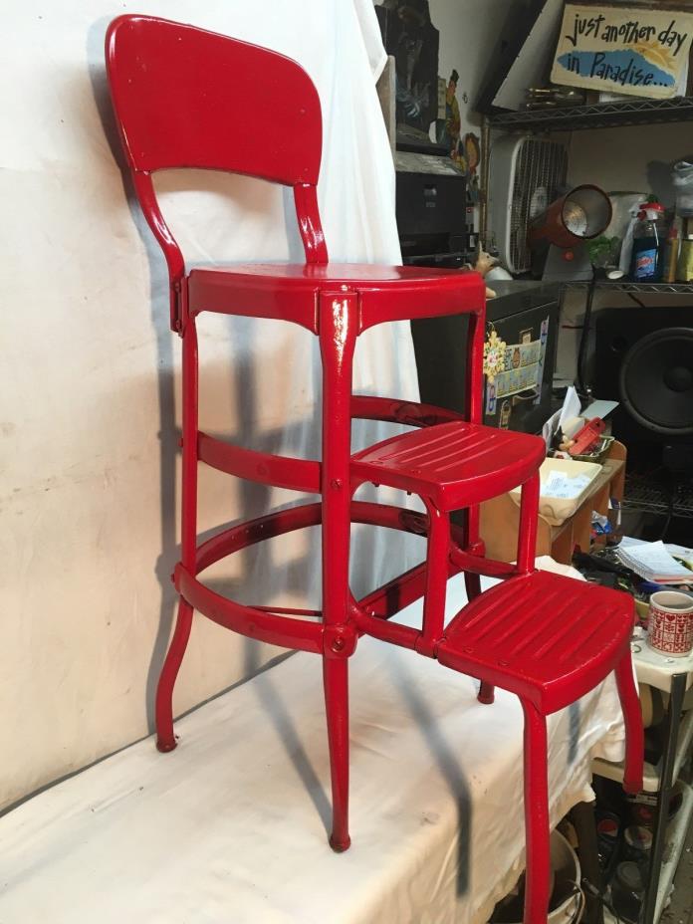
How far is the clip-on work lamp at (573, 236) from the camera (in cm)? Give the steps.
Opposite edges: (530, 263), (611, 200)
Actual span ≈ 31.5 cm
Span in pixels = sqrt((611 - 530)^2 + (263 - 200)^2) = 103 px
Focal length ≈ 720 px
Distance from the camera = focal length * actual span / span in pixels = 720 * 31.5 / 103 = 220.2 cm
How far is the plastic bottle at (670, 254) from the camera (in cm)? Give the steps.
Opposite edges: (674, 224), (668, 283)
Actual span ≈ 18.0 cm
Span in pixels = sqrt((674 - 668)^2 + (283 - 224)^2) = 59 px
Distance from the camera = focal length * actual span / span in pixels = 720 * 18.0 / 59 = 219.7 cm
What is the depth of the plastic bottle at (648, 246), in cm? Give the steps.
Opposite edges: (652, 201), (644, 282)
Actual span ≈ 24.9 cm
Span in pixels = sqrt((652 - 644)^2 + (282 - 201)^2) = 81 px
Distance from the camera = focal length * actual span / span in pixels = 720 * 24.9 / 81 = 221.3 cm
